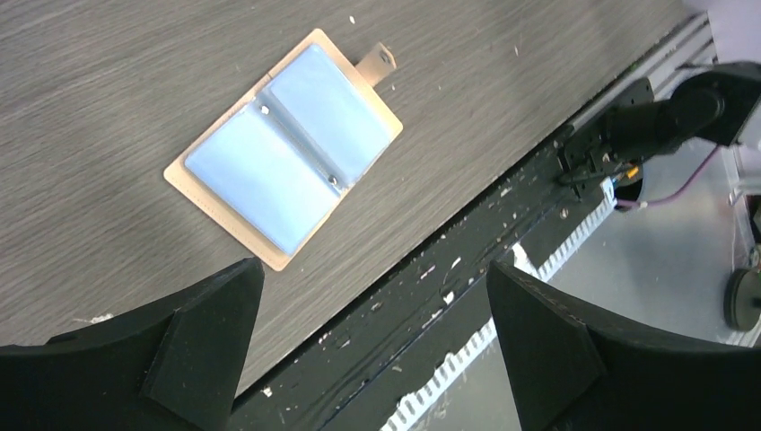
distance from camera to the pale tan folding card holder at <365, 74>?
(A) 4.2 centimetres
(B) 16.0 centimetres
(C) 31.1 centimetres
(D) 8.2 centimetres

C

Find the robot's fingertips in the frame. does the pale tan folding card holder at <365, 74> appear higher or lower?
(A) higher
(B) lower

A

